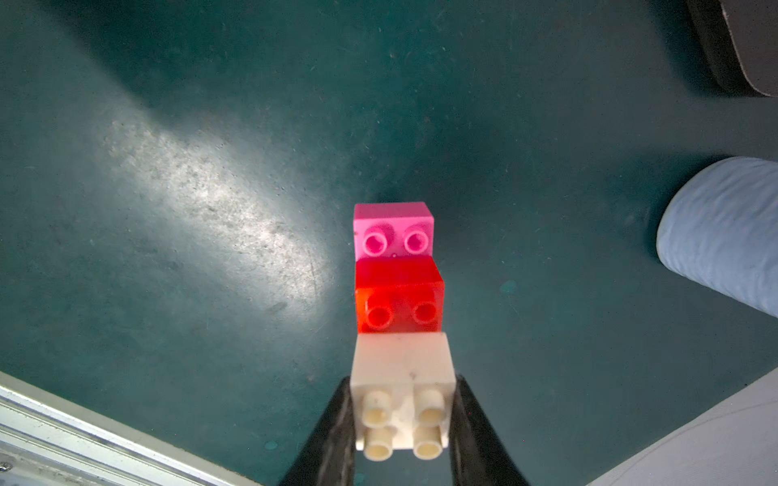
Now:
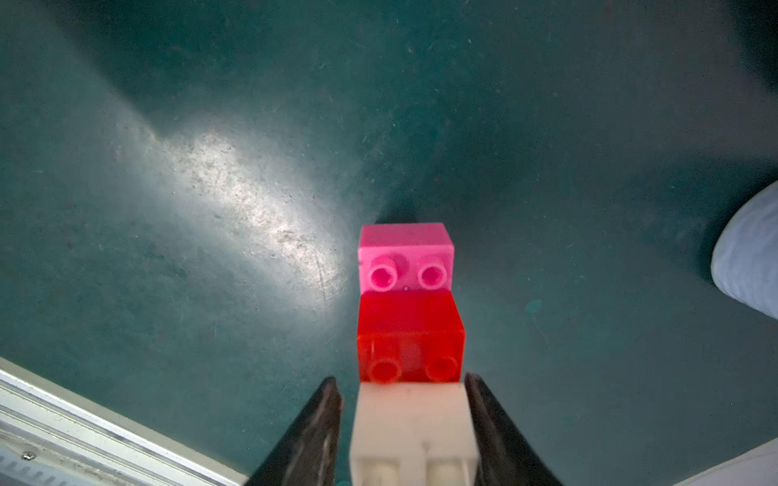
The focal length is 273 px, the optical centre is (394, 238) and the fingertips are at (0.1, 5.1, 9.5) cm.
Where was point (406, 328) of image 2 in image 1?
[395, 282]
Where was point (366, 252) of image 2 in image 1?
[360, 223]
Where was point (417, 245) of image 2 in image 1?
[403, 217]
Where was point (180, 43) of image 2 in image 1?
[179, 45]
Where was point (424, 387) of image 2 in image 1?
[412, 335]
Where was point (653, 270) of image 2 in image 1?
[608, 250]
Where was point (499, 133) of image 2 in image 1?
[471, 129]
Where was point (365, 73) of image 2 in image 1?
[351, 75]
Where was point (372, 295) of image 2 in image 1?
[366, 260]
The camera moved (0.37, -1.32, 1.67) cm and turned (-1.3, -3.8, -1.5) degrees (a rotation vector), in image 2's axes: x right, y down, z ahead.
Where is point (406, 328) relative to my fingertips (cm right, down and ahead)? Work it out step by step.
Match in image 1: (395, 282)
Lens distortion: small
With the camera's turn undone = (395, 282) rotated by (1.3, 3.8, 1.5) degrees = (412, 276)
Parallax in y = 276 - 328 = -52 px
Pixels from centre = 276 - 238 = 38 px
Depth = (focal length · move down - pixels from centre · move ahead) / parallax = (273 · (-1.32) - 38 · 1.67) / (-52) = (-360.36 - 63.46) / (-52) = -423.82 / (-52) = 8.2 cm
Right of the camera ≈ 0.4 cm
Down from the camera ≈ 2.5 cm
Offset = (right, down, depth) - fingertips = (0.4, 2.5, 8.2) - (0.1, 5.1, 9.5) = (0.3, -2.6, -1.3) cm
Between the fingers? no
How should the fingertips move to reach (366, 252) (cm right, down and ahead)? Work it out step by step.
Match in image 1: (360, 223)
Lens distortion: small, but non-square pixels can throw off triangulation
Depth by eye ≈ 10.5 cm
Right of the camera = (x - centre x) · depth / focal length = (366 - 394) · 10.5 / 273 = -1.1 cm
Down from the camera = (y - centre y) · depth / focal length = (252 - 238) · 10.5 / 273 = 0.5 cm
Offset = (right, down, depth) - fingertips = (-1.1, 0.5, 10.5) - (0.1, 5.1, 9.5) = (-1.2, -4.6, 1.0) cm
Between the fingers? no
